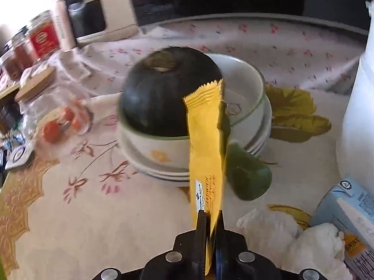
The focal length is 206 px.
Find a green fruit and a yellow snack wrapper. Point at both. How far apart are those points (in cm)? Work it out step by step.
Green fruit: at (250, 175), depth ≈ 13.4 cm
Yellow snack wrapper: at (206, 155), depth ≈ 10.7 cm
Difference in the image plane ≈ 3.0 cm
Depth difference = 13.4 - 10.7 = 2.7 cm
Total distance = √(difference in the image plane² + depth difference²) = √(3.0² + 2.7²) = 4.0 cm
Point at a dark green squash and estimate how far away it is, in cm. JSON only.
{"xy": [161, 92], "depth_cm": 15.8}
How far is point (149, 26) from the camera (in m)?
0.242
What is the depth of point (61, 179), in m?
0.244
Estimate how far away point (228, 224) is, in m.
0.184
